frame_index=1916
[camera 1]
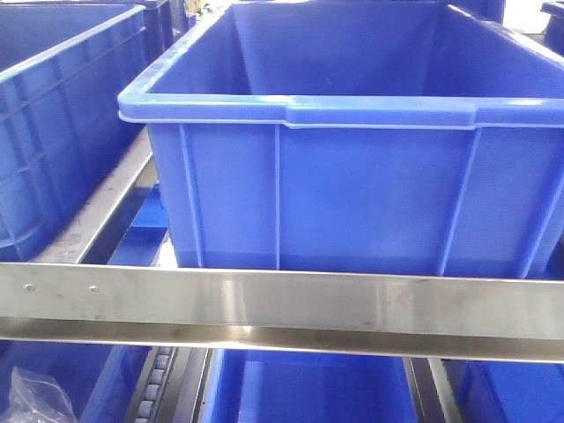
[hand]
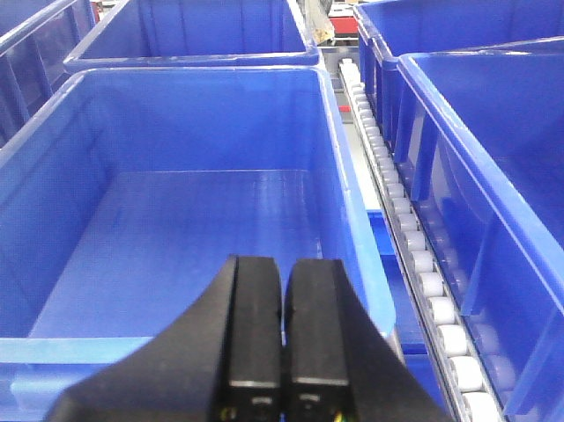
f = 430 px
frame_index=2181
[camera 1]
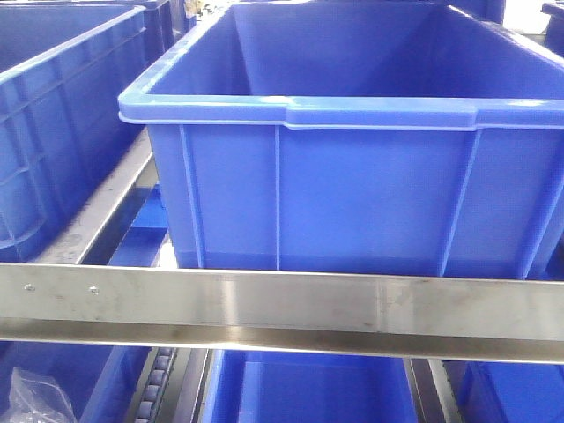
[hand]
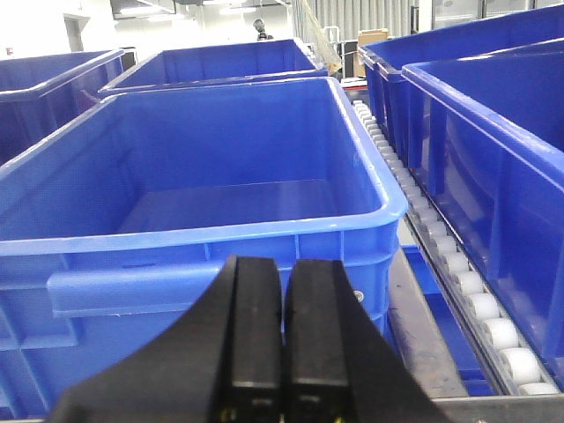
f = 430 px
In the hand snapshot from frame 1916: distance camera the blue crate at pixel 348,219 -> 325 millimetres
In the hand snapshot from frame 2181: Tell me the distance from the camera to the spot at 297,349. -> 81 millimetres
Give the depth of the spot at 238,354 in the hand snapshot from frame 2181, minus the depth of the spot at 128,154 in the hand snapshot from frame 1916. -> -552 millimetres
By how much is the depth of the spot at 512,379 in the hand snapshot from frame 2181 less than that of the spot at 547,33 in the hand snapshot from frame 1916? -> 543 millimetres
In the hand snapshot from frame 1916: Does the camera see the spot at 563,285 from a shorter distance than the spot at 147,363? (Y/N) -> N
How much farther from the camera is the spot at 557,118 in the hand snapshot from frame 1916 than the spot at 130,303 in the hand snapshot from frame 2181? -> 373 millimetres
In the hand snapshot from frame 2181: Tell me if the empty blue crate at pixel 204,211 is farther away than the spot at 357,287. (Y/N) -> Y
